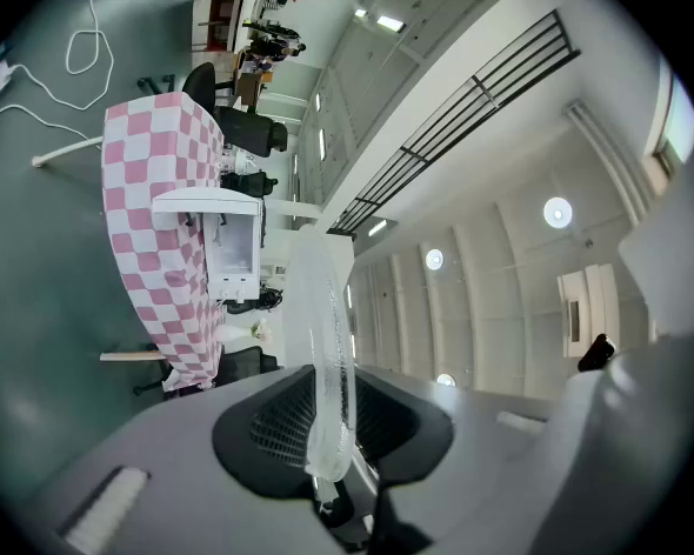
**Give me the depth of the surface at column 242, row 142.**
110 cm.

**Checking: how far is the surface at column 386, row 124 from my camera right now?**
197 cm.

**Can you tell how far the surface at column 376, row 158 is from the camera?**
254 cm.

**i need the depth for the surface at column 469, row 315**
421 cm.

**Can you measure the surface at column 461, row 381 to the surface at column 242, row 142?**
647 cm.

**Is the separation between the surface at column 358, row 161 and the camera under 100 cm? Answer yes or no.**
No.

